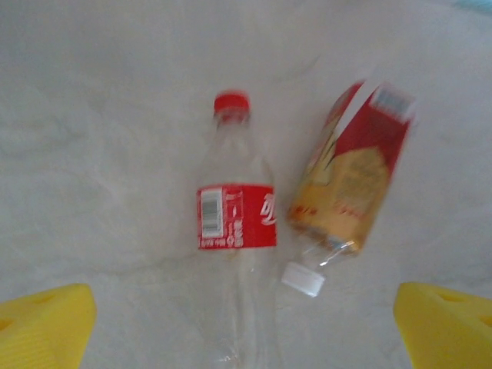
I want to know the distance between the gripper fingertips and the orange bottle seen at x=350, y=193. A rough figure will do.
0.16 metres.
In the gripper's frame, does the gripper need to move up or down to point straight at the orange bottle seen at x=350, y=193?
Down.
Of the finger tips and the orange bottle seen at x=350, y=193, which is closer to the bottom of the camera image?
The finger tips.
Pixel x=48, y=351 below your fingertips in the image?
Yes.
